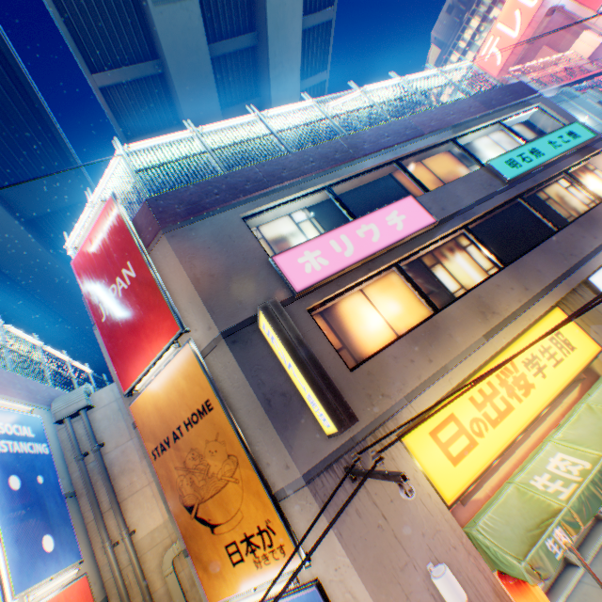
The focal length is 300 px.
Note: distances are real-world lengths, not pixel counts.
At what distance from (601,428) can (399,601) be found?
16.3 ft

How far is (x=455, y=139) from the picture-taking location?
34.8 ft

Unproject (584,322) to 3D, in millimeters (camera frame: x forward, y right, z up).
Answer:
(7723, 7276, -543)

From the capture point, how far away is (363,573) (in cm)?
457

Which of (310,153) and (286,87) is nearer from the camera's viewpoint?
(310,153)

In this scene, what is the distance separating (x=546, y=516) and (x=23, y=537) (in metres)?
10.5

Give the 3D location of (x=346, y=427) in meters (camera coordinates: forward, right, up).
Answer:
(4.67, 0.71, -1.96)

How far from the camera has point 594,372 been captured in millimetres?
7070

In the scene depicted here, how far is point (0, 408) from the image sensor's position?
803 cm

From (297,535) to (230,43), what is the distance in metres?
21.1

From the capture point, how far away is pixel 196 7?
1309 cm

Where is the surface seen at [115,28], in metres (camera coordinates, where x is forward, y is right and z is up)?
(13.38, -8.26, 12.11)

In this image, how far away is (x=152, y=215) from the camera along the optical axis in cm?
721

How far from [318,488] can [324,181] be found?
7408 mm

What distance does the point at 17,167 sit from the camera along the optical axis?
16.5 metres

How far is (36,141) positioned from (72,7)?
706 centimetres

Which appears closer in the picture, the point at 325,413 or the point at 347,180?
the point at 325,413

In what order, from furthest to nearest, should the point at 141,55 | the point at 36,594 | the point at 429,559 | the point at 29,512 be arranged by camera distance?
the point at 141,55 → the point at 29,512 → the point at 36,594 → the point at 429,559

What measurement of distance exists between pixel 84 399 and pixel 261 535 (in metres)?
8.50

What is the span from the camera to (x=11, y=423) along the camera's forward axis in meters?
8.16

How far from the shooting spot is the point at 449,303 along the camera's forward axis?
23.8ft

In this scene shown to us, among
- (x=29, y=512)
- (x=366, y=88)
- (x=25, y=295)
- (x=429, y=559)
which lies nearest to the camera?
(x=429, y=559)
